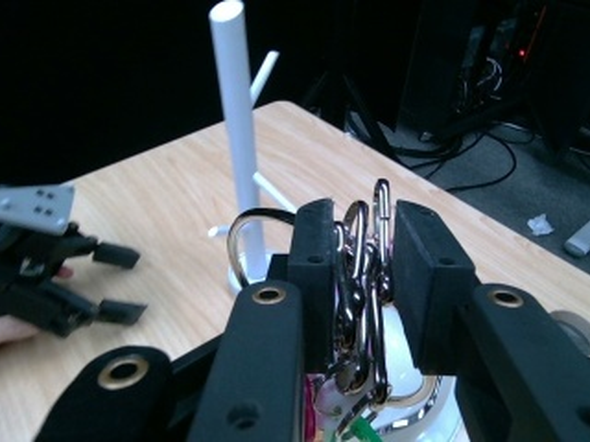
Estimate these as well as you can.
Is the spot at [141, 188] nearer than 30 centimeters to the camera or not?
no
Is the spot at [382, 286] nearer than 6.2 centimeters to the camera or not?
no
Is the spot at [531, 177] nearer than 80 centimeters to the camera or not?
no
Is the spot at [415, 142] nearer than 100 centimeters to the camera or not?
no
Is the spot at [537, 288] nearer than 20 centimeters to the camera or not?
no
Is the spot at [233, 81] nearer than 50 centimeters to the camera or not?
yes
